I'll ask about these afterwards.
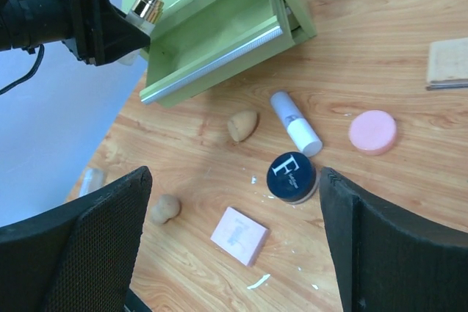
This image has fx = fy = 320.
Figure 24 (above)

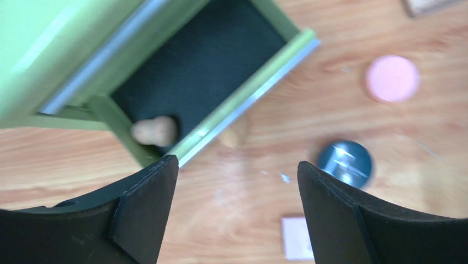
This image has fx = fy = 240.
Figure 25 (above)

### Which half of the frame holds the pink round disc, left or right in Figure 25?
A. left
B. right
B

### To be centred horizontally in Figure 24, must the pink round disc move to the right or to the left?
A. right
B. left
B

